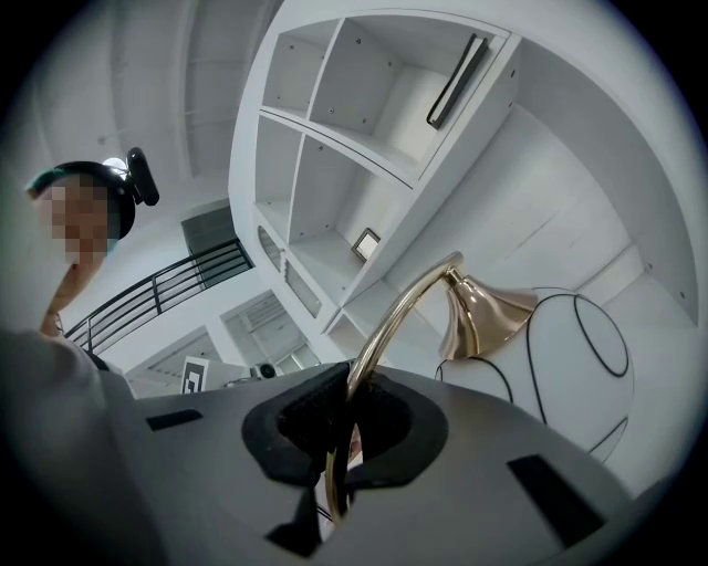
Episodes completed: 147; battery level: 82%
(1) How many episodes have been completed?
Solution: 147 episodes
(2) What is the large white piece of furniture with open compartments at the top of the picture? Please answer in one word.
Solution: Bookcase
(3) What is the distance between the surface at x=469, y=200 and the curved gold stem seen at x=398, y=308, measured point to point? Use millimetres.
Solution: 437 mm
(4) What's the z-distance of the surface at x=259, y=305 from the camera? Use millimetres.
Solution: 2461 mm
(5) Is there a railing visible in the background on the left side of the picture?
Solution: Yes, a railing is visible there.
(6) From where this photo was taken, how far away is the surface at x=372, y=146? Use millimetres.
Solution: 281 mm
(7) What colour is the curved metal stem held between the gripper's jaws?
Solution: The curved metal stem is gold.
